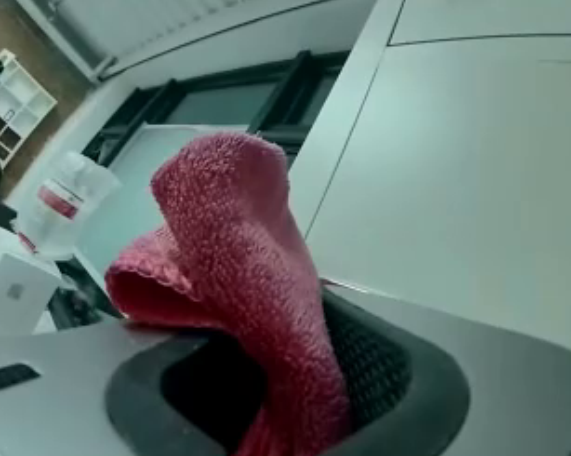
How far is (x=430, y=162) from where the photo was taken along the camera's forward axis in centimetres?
12.4

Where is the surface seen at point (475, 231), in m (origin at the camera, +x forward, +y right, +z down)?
(0.103, 0.076, 0.005)

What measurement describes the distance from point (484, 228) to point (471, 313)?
0.113 ft

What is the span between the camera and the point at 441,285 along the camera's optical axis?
0.102 metres

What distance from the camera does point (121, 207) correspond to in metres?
1.923

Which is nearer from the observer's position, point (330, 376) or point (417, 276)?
point (330, 376)

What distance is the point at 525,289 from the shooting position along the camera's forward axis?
8.5 centimetres

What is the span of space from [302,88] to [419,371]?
1.743 meters

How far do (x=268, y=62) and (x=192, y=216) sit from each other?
212.7 cm

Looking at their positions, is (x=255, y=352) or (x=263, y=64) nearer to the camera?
(x=255, y=352)

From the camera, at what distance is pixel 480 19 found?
0.143 metres

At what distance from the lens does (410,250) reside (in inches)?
4.50

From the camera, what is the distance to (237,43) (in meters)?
1.792

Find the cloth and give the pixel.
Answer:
(244, 278)

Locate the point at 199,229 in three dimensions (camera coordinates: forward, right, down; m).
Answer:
(0.064, -0.019, 0.001)

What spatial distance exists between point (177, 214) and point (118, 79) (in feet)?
13.450

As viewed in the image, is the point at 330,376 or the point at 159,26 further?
the point at 159,26

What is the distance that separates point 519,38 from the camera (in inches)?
4.72
